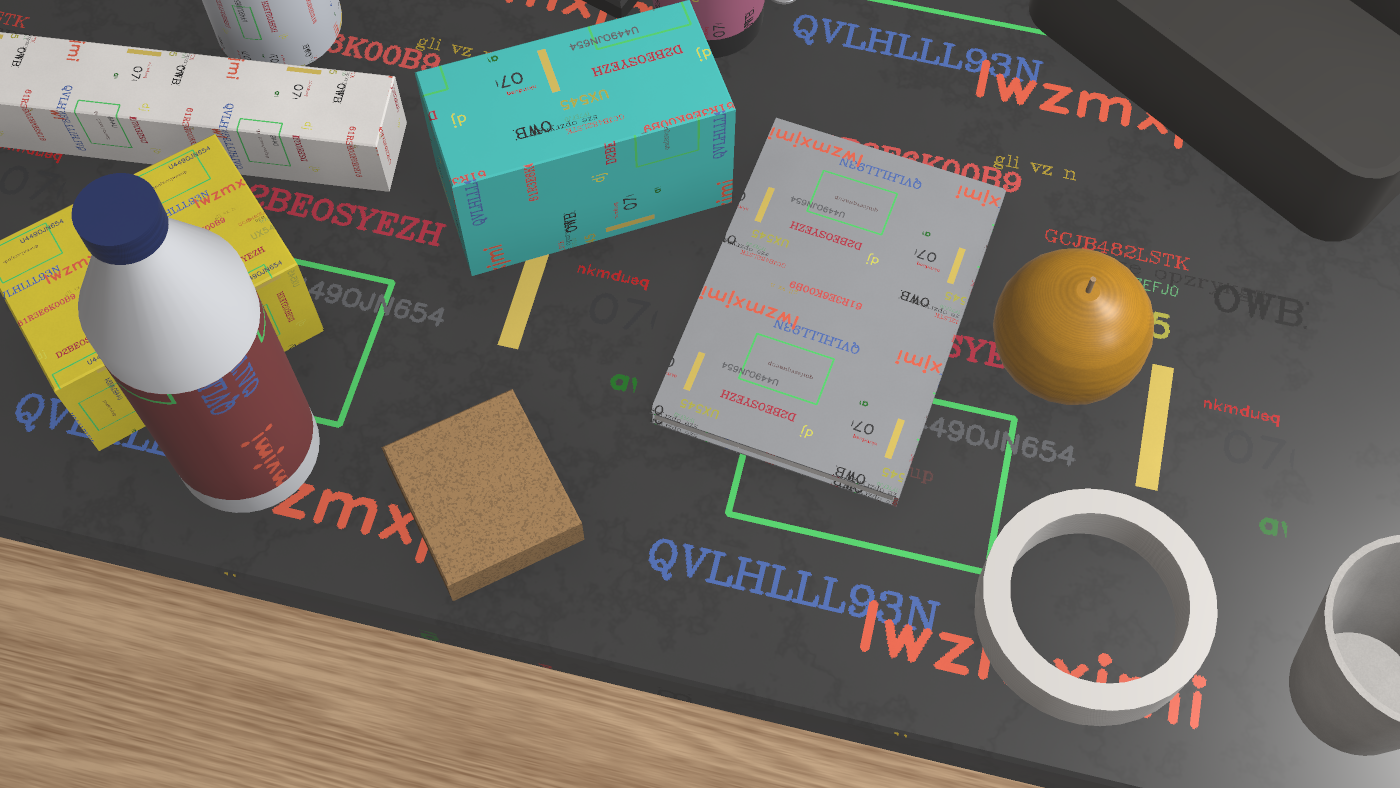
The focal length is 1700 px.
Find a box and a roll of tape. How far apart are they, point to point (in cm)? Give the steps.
Box: pixel (483, 494), depth ≈ 74.2 cm
Roll of tape: pixel (1140, 537), depth ≈ 74.2 cm
Difference in the image plane ≈ 28.7 cm
Depth difference = 74.2 − 74.2 = 0.0 cm
Straight-line distance = √(difference in the image plane² + depth difference²) = √(28.7² + 0.0²) = 28.7 cm
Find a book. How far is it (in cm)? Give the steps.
Location: (830, 311)
Edges: (712, 265), (950, 348)
Apparent size = √((950 − 712)² + (348 − 265)²) = 252 px
Actual size ≈ 11.8 cm
Depth = focal length × actual size ÷ apparent size = 1700 × 11.8 ÷ 252 = 79.6 cm
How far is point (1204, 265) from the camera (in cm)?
82.0
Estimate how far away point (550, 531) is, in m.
0.735
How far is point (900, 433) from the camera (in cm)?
76.7
